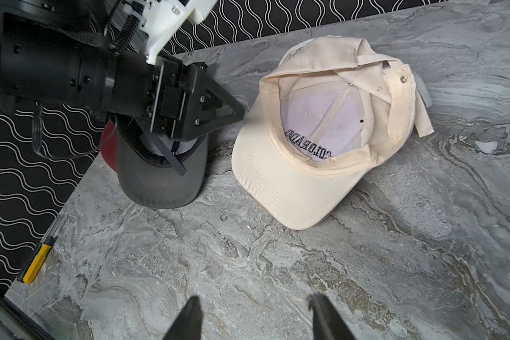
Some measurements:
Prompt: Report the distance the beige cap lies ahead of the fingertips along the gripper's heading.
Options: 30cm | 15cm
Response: 30cm

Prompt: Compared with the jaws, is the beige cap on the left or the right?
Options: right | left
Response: right

